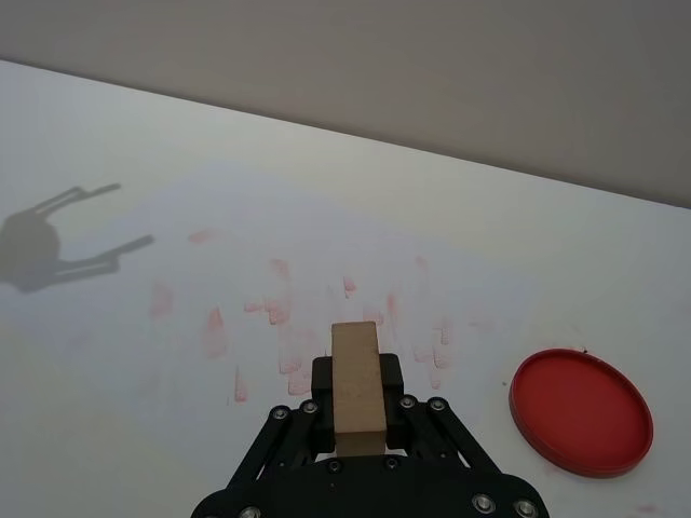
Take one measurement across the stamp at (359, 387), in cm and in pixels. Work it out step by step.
Real size ≈ 1.7 cm
Edges: (333, 389), (382, 387)
Size in the image = √((382 - 333)² + (389 - 387)²) = 49 px
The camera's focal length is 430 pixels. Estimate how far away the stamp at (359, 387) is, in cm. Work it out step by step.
Distance from the camera = focal length × real size / size in the image = 430 × 1.7 / 49 = 14.9 cm
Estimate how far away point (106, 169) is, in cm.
38.4
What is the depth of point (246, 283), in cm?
29.2
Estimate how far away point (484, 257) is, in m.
0.30
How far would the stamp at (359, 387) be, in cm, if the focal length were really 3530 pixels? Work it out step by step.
Distance from the camera = focal length × real size / size in the image = 3530 × 1.7 / 49 = 122.5 cm
